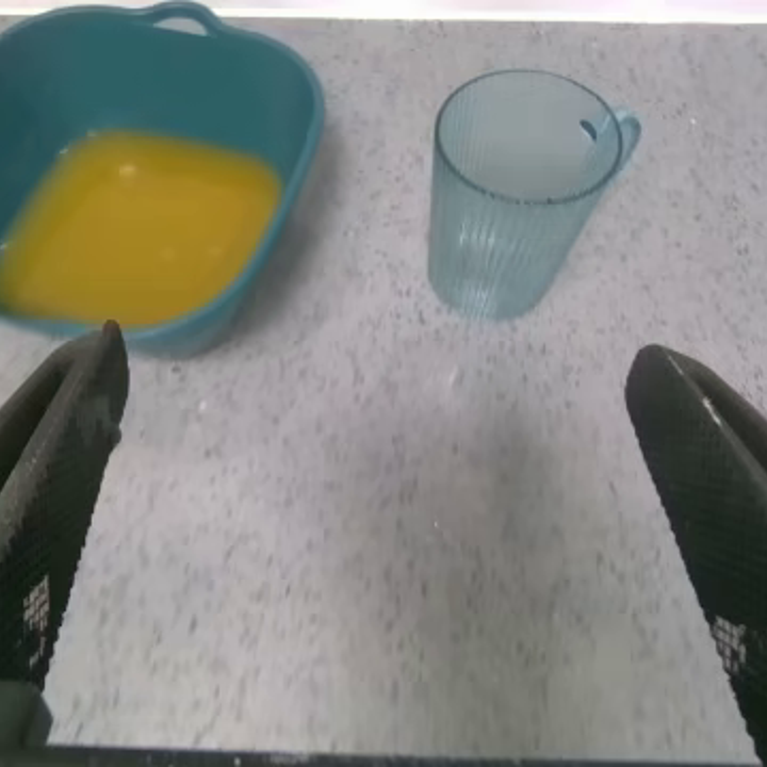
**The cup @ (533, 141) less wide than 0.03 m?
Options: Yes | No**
No

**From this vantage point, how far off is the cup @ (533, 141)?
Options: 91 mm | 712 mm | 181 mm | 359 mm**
359 mm

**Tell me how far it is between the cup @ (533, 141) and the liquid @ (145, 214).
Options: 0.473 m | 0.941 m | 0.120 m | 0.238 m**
0.238 m

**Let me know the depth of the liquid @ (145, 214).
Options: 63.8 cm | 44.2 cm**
44.2 cm

